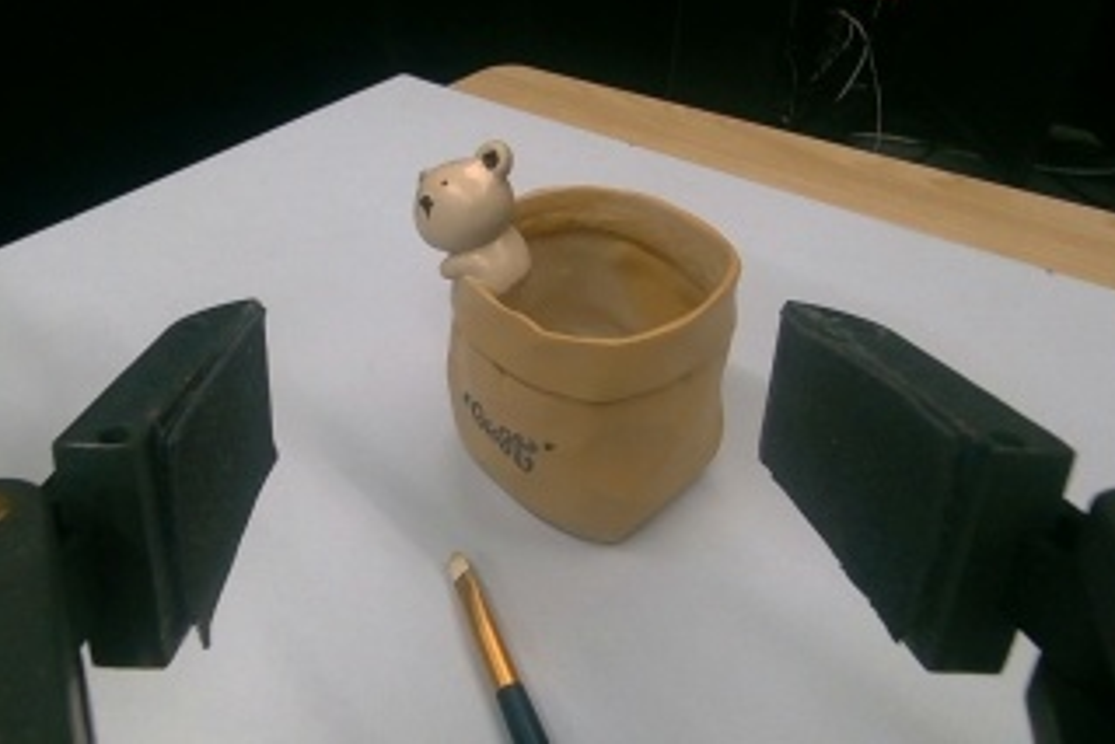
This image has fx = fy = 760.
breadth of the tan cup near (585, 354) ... 0.072 meters
